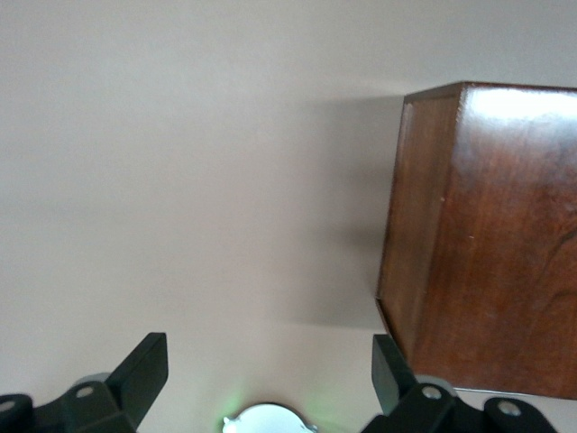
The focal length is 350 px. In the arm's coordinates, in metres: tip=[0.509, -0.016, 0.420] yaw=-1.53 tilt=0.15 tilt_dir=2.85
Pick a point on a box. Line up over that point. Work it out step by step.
Box: pixel (487, 234)
Going straight down, the gripper lands at: (297, 198)
Error right in the image ~ 0.204 m
Error up in the image ~ -0.004 m
Image right, in the arm's axes = (cos(yaw), sin(yaw)) = (cos(-1.53), sin(-1.53)) = (0.041, -0.999)
Image up, in the arm's axes = (-sin(yaw), cos(yaw)) = (0.999, 0.041)
Move = error right * image right + error up * image up = 0.204 * (0.041, -0.999) + (-0.004) * (0.999, 0.041) = (0.004, -0.204) m
New position = tip + move = (0.509, -0.016) + (0.004, -0.204) = (0.513, -0.220) m
Length of the move = sqrt(0.004**2 + (-0.204)**2) = 0.204 m
Lined up already (within 0.02 m)? 0.204 >= 0.02, so no
